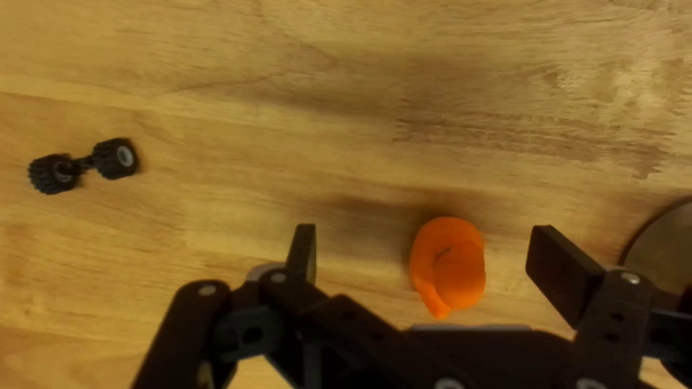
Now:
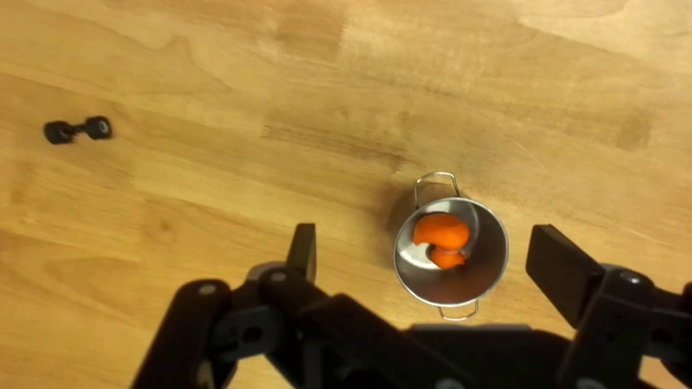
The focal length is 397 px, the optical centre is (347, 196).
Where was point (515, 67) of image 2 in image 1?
out of view
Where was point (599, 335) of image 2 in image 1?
on the gripper
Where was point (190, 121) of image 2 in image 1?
[267, 127]
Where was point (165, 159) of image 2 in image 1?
[231, 196]
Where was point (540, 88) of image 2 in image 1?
out of view
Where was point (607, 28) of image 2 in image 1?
out of view
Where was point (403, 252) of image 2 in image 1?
hidden
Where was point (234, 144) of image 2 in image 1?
[347, 159]
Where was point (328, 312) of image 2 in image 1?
on the gripper
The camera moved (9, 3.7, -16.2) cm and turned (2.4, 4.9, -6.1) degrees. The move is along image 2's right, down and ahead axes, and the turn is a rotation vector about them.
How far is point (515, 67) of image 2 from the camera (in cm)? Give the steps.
In image 1: out of view, so can't triangulate
Estimated depth ≈ 35.5 cm
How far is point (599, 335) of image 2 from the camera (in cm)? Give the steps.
In image 1: it moves with the camera, so can't triangulate
Estimated depth ≈ 8.4 cm
